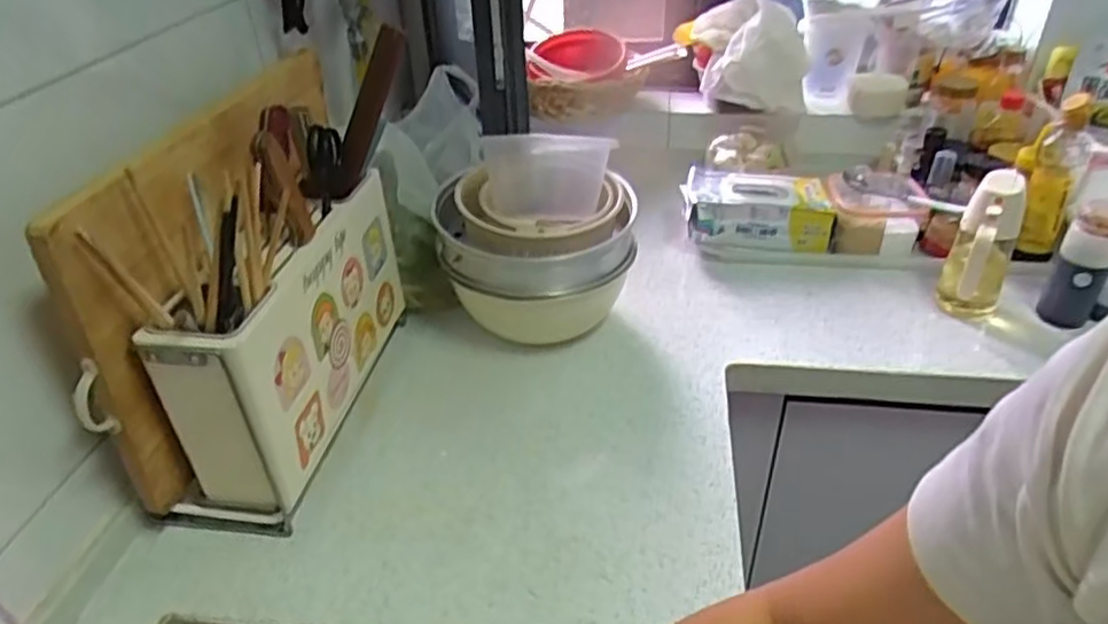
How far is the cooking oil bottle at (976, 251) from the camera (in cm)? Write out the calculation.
Edge pixels: (1006, 168), (960, 317)
Actual size ≈ 20.3 cm
Size in the image = √((1006 − 960)² + (317 − 168)²) = 156 px
Focal length ≈ 730 px
Distance from the camera = focal length × actual size / size in the image = 730 × 20.3 / 156 = 95.0 cm
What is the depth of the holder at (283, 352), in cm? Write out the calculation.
Edge pixels: (375, 171), (214, 517)
Actual size ≈ 41.9 cm
Size in the image = √((375 − 214)² + (517 − 171)²) = 382 px
Distance from the camera = focal length × actual size / size in the image = 730 × 41.9 / 382 = 80.1 cm
